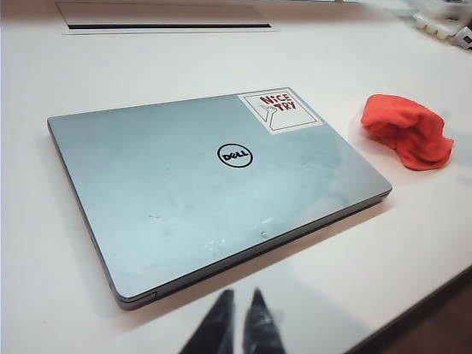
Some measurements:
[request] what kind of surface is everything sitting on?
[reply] a smooth white tabletop
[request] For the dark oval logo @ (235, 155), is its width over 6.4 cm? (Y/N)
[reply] N
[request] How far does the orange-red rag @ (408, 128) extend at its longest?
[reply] 14.9 cm
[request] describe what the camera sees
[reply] A closed silver-grey Dell laptop with a "NICE TRY" sticker lies on a white table, with a crumpled orange-red cloth to its right and dark gripper tips blurred at the bottom edge.
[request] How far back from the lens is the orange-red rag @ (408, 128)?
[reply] 55.3 cm
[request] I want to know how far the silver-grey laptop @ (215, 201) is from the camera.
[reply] 38.3 cm
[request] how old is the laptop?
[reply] can't tell from the photo
